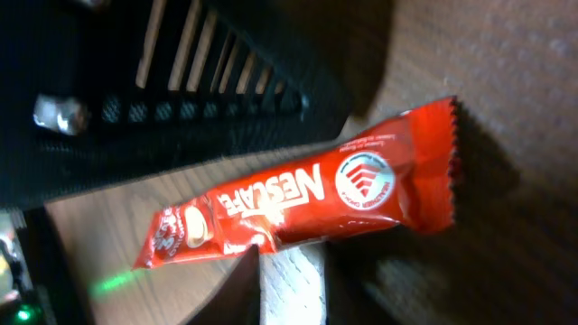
Where do I need to move, side to side and up and down, to be pointing at the wrapper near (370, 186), in meters? Return JSON. Use signs: + is right and down. -> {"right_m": 0.022, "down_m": -0.034}
Tell me how far into the scene the wrapper sits, measured from the camera. In meters, please. Return JSON. -> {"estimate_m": 0.074}
